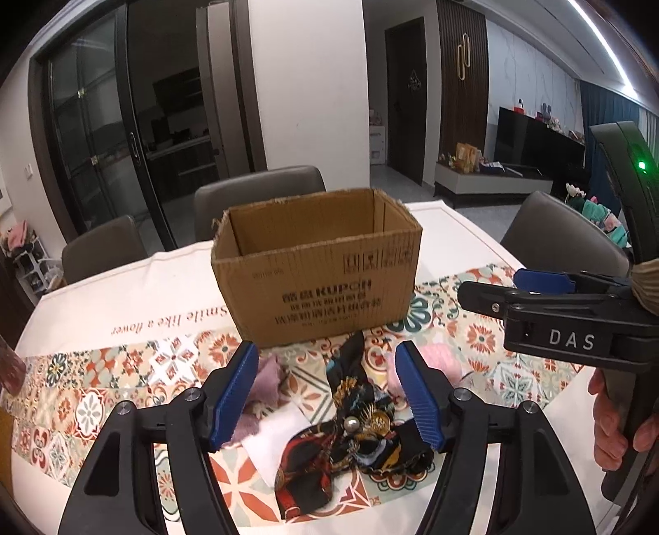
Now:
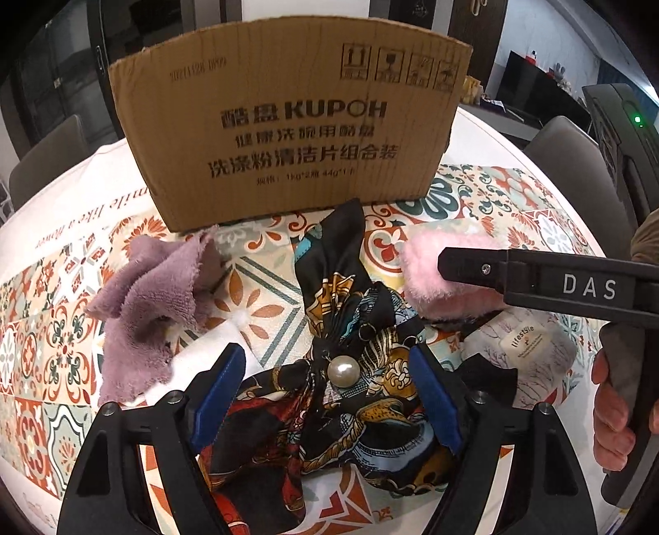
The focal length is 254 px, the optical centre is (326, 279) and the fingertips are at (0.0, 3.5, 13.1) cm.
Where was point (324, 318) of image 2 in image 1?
[342, 399]
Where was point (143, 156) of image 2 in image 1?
[235, 311]
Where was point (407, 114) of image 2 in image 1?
[384, 282]
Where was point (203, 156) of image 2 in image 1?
[272, 314]
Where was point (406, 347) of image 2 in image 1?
[380, 411]
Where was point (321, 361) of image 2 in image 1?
[340, 419]
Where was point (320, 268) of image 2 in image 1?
[339, 374]
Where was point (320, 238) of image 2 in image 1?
[338, 358]
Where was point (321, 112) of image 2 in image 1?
[335, 291]
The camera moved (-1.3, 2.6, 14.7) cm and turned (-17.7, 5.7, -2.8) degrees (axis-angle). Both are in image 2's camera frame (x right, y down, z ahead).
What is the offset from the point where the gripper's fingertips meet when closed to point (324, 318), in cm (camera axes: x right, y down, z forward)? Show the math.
Match in image 1: (342, 399)
Lens distortion: small
Without the rotation = (342, 399) rotated by (17.7, -5.7, 2.8) degrees = (313, 313)
Parallax in x = 313 - 324 = -11 px
Pixels from centre = 313 - 326 = -13 px
Depth = (focal length * move right - pixels from centre * move ahead) / parallax = (254 * (-1.3) - (-13) * 14.7) / (-11) = (-330.2 - (-191.1)) / (-11) = -139.1 / (-11) = 12.6 cm
Right of the camera = (x - centre x) * depth / focal length = (324 - 326) * 12.6 / 254 = -0.1 cm
Down from the camera = (y - centre y) * depth / focal length = (318 - 279) * 12.6 / 254 = 1.9 cm
From the fingertips = (right, down, depth) - fingertips = (-0.1, 1.9, 12.6) - (0.0, 3.5, 13.1) = (-0.1, -1.6, -0.5) cm
Would the fingertips close on that exact spot? maybe
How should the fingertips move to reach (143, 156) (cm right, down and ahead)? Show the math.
Match in image 1: (235, 311)
Lens distortion: too large to triangulate
Estimated depth ~ 11.7 cm
Right of the camera ~ -11.8 cm
Down from the camera ~ -8.0 cm
From the fingertips = (right, down, depth) - fingertips = (-11.8, -8.0, 11.7) - (0.0, 3.5, 13.1) = (-11.8, -11.5, -1.4) cm
Would the fingertips close on that exact spot? no
